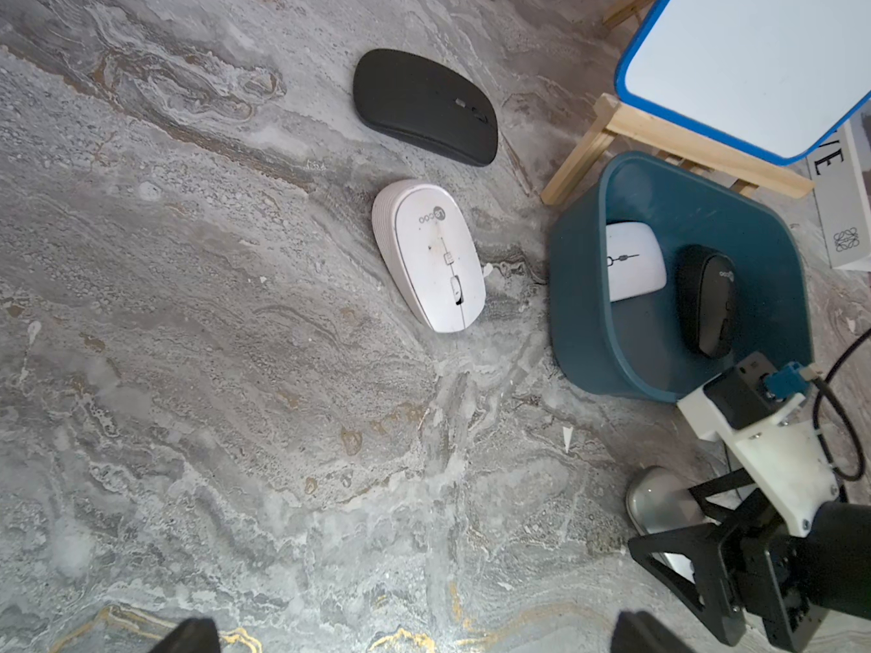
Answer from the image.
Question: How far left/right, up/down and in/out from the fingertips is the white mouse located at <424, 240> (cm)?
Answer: right: 0.5, up: 3.9, forward: 21.3

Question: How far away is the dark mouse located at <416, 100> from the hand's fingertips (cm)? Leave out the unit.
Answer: 30.0

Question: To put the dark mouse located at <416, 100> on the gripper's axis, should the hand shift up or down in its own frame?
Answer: up

